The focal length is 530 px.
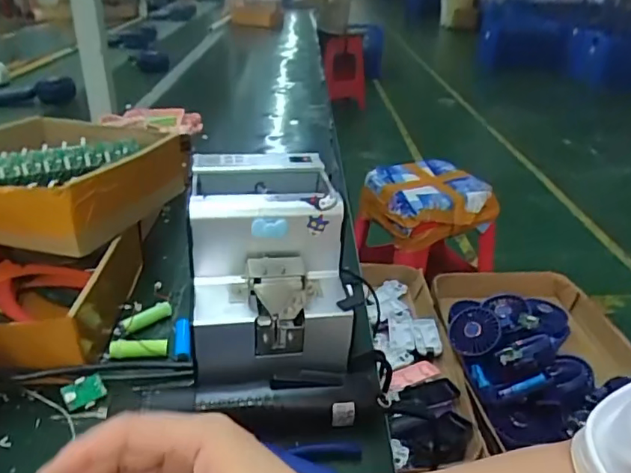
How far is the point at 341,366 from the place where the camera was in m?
0.422

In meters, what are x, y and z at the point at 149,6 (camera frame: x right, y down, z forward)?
(-0.784, -1.083, 2.521)

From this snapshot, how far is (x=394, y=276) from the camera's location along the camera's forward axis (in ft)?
3.655

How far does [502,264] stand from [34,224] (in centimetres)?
212.3

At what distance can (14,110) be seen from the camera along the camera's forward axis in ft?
3.834

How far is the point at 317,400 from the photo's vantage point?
394 millimetres

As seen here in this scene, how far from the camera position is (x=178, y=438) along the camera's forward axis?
0.839 ft

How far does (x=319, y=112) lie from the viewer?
3.941 ft

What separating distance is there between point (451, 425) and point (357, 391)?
17.28 inches

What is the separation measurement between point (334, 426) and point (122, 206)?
0.299 metres

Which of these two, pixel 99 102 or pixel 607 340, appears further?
pixel 607 340

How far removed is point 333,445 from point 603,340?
2.806 ft

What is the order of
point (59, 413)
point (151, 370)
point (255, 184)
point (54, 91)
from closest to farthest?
1. point (59, 413)
2. point (151, 370)
3. point (255, 184)
4. point (54, 91)

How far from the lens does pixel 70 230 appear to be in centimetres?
44.9

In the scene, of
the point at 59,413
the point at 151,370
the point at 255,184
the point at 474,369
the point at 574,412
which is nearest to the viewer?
the point at 59,413

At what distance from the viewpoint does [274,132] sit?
1055mm

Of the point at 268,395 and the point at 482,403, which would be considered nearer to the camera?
the point at 268,395

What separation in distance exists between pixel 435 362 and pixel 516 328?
145 millimetres

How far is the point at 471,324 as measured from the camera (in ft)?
2.878

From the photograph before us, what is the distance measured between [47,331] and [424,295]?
77.4cm

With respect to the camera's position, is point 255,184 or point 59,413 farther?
point 255,184

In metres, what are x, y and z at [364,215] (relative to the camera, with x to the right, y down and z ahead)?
(0.140, -0.060, 1.508)

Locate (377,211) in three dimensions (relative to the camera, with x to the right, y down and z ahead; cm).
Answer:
(17.0, -6.8, 145.9)
